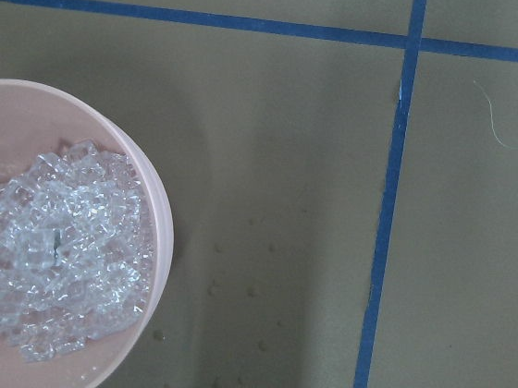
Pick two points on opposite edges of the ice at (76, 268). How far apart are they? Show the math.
Actual size ≈ 14.9 cm
Edge pixels: (76, 144), (76, 350)
Apparent size = 350 − 144 = 206 px
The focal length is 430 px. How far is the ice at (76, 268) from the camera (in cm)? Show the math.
Distance from the camera = focal length × actual size / apparent size = 430 × 14.9 / 206 = 31.1 cm
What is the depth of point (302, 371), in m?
0.33
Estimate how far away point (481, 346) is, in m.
0.31
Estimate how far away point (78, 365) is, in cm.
29.1
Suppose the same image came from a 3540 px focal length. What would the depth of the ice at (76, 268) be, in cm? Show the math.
Distance from the camera = focal length × actual size / apparent size = 3540 × 14.9 / 206 = 256.0 cm
